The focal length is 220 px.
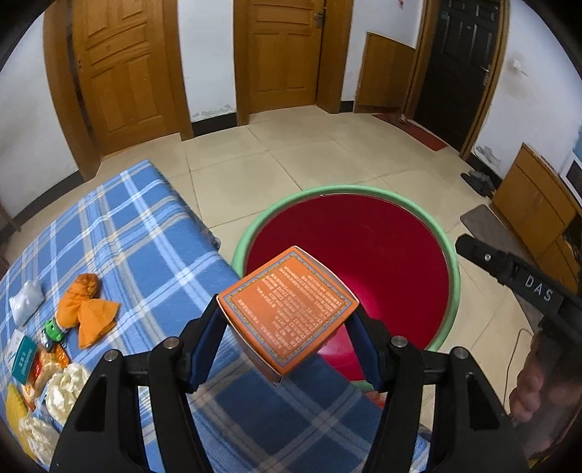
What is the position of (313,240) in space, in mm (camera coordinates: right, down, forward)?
(39, 0, 350)

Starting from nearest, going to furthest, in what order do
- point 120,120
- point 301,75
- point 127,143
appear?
point 120,120
point 127,143
point 301,75

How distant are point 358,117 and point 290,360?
2256 mm

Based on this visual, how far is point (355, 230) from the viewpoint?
335mm

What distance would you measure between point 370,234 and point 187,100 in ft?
5.121

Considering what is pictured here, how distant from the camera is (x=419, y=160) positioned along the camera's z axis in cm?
142.6

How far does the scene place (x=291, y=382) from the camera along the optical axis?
0.407ft

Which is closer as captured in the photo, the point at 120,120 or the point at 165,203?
the point at 165,203

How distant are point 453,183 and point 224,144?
65.71 inches

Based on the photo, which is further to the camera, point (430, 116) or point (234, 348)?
point (430, 116)

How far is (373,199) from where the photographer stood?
10.96 inches

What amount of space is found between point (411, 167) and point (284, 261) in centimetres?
159.2

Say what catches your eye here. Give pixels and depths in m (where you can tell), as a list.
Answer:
- cabinet [538,204]
- orange carton [287,313]: 0.088 m
- blue plaid cloth [138,247]: 0.185 m
- orange crumpled wrapper [87,309]
- white packet [26,300]

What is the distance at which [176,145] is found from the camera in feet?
4.556

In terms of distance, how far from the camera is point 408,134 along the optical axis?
1.747m

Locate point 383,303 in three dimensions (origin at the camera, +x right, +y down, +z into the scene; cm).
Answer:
(17.6, 11.6, 37.4)

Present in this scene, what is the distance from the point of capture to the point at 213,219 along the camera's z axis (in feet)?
3.147

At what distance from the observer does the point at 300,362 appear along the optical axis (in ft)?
0.255
